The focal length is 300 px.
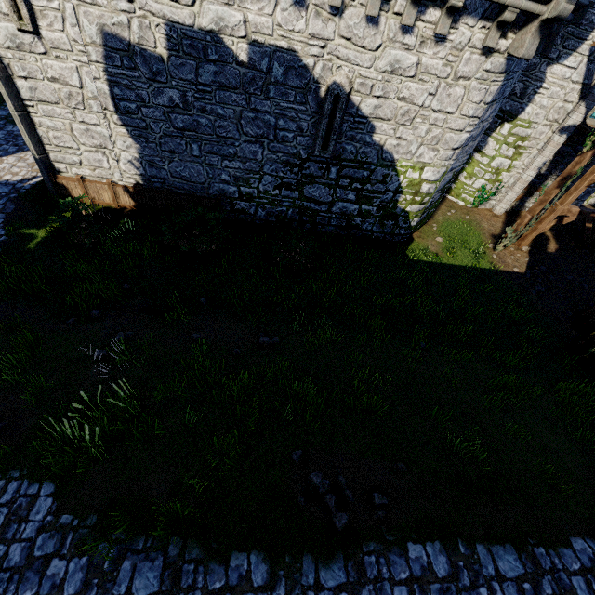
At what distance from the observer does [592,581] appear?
15.2 ft

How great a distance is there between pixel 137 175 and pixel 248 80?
5.36 metres

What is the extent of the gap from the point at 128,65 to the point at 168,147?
91.8 inches

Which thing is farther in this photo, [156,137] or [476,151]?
[476,151]

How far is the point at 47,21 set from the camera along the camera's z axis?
7.72 meters

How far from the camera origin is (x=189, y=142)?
33.5 feet

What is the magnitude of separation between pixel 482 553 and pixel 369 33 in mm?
11866

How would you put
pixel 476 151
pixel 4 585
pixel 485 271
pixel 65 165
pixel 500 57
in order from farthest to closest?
1. pixel 476 151
2. pixel 485 271
3. pixel 65 165
4. pixel 500 57
5. pixel 4 585

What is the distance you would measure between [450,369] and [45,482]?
10.4 m

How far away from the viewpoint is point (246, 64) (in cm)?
859

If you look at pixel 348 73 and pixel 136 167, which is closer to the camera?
pixel 348 73

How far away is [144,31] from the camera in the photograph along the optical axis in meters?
7.95

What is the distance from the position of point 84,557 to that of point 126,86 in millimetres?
11368

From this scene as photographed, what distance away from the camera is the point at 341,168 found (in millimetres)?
11141

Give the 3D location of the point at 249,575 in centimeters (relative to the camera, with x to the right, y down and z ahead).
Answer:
(-73, 425, 456)

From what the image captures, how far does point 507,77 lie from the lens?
9.46 metres

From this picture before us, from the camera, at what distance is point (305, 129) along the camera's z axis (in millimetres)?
10023

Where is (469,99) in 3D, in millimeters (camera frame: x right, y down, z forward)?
(5464, -6323, 9477)

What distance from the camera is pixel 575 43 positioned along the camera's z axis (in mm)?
11820

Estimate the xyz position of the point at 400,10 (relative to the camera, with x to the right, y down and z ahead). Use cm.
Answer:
(270, -754, 782)

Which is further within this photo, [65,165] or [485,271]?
[485,271]

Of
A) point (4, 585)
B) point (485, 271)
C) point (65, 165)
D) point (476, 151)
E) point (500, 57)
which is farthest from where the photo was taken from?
point (476, 151)

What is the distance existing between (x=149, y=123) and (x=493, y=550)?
13545 millimetres
